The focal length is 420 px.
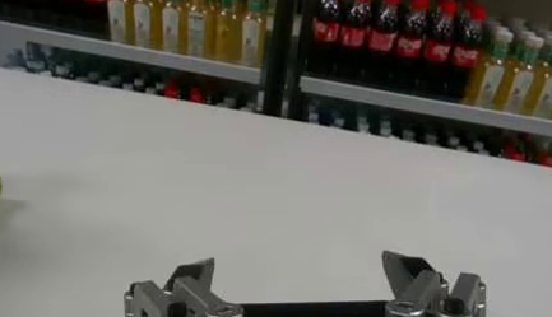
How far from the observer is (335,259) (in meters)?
0.38

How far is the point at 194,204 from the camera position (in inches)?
16.89

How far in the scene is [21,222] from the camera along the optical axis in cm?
37.3

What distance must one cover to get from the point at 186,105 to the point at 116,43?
2.073 feet

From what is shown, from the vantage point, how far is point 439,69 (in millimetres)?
1085

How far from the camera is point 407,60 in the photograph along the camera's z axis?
1.08 m

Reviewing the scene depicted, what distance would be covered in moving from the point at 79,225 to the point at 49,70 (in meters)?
1.10

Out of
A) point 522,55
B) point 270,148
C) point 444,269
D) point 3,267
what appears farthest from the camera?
point 522,55

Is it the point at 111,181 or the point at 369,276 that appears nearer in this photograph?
the point at 369,276

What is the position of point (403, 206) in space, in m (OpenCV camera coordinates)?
(0.145, 0.055, 0.473)

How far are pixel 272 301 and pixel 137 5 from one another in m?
1.01

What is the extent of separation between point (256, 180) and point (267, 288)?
6.48 inches

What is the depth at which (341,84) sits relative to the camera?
110.0cm

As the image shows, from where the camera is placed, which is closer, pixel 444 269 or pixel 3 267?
pixel 3 267

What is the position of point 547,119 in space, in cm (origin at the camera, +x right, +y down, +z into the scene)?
(71.9, -10.4, 108.8)

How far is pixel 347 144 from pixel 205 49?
0.68 m

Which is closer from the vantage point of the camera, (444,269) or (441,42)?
(444,269)

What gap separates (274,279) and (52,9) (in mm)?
1144

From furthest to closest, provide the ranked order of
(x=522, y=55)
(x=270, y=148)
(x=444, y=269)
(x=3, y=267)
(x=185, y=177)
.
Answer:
(x=522, y=55) > (x=270, y=148) > (x=185, y=177) > (x=444, y=269) > (x=3, y=267)

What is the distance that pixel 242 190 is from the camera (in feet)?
1.51

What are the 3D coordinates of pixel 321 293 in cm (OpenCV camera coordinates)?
(3.8, 11.2, 34.4)

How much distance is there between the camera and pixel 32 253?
34.2 centimetres

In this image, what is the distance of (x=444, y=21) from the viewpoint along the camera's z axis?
1.04 meters
